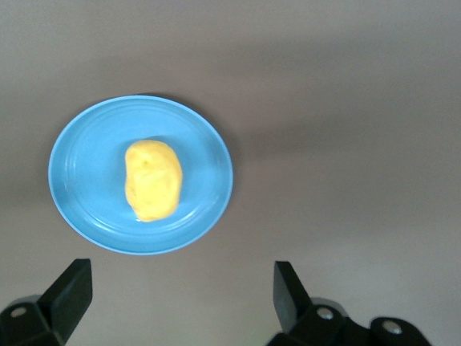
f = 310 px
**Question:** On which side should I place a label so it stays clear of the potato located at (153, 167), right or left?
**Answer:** right

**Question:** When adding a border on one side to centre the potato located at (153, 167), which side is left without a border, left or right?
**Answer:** right

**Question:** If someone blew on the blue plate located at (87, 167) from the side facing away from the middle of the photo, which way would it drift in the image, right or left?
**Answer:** right

